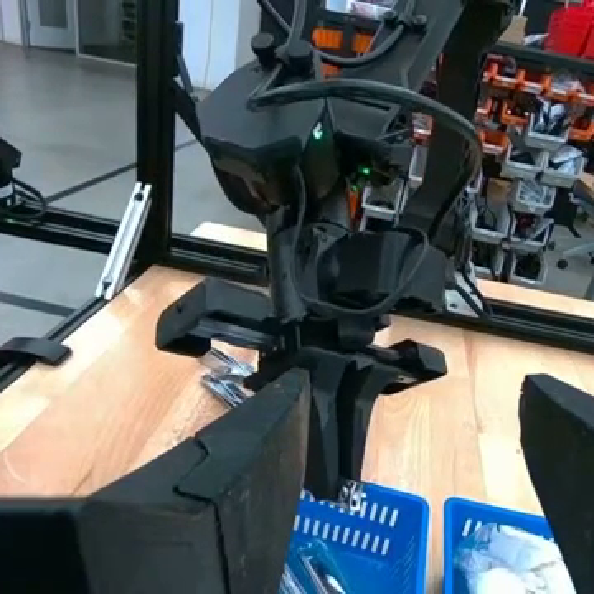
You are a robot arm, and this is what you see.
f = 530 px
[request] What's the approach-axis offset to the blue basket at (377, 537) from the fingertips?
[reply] 18.5 centimetres
